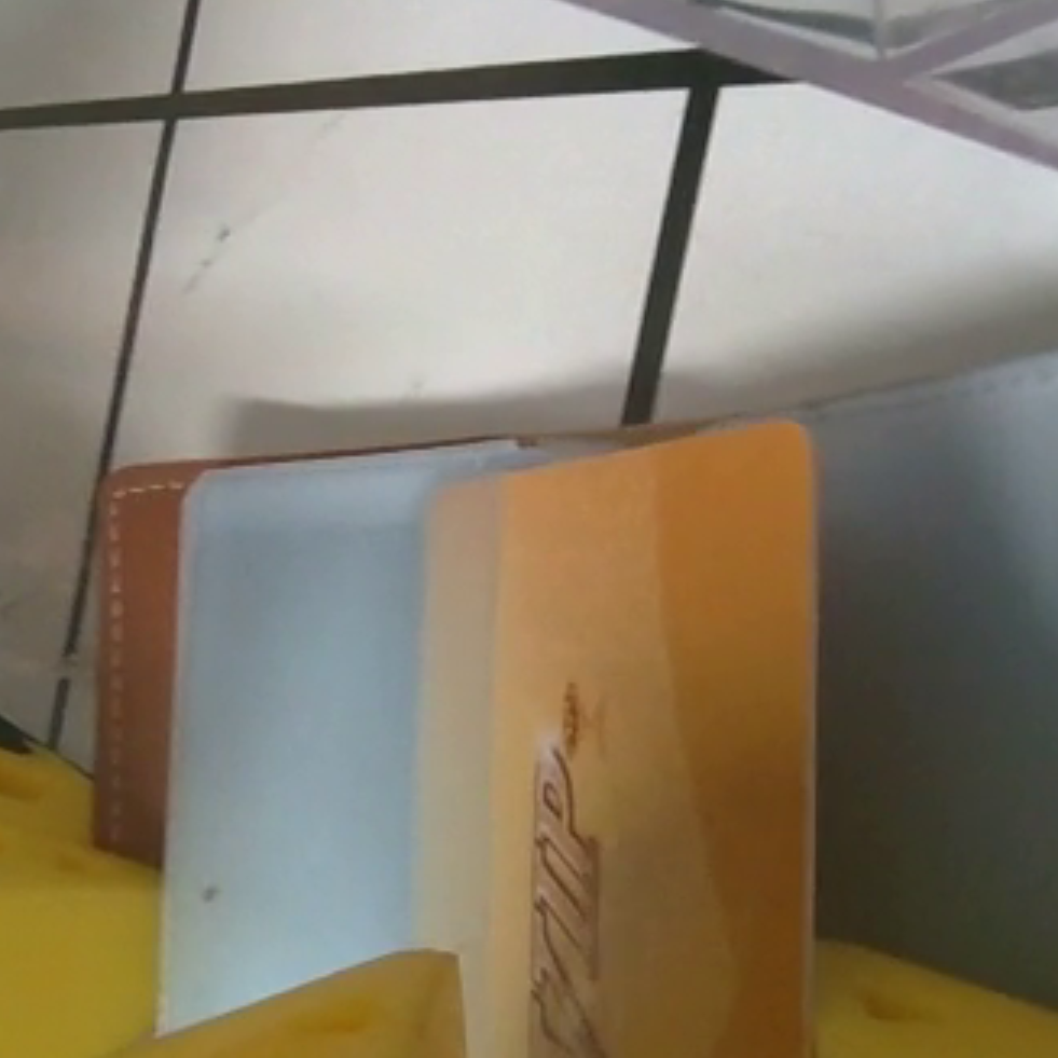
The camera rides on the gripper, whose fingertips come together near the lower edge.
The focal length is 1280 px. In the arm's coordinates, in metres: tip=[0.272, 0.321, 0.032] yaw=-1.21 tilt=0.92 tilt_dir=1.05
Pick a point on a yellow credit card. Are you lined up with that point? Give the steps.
Yellow credit card: at (616, 729)
Going straight down, the gripper lands at: (619, 1012)
Gap right in the picture ~ 0.002 m
Gap up in the picture ~ 0.020 m
Picture right, in the arm's axes = (cos(yaw), sin(yaw)) = (cos(-1.21), sin(-1.21)) = (0.353, -0.936)
Picture up, in the arm's axes = (-sin(yaw), cos(yaw)) = (0.936, 0.353)
Move = gap right * picture right + gap up * picture up = 0.002 * (0.353, -0.936) + 0.020 * (0.936, 0.353) = (0.019, 0.005) m
New position = tip + move = (0.272, 0.321) + (0.019, 0.005) = (0.291, 0.326) m
Length of the move = sqrt(0.019**2 + 0.005**2) = 0.01965 m
Lined up (within 0.02 m)? 0.01965 < 0.02, so yes
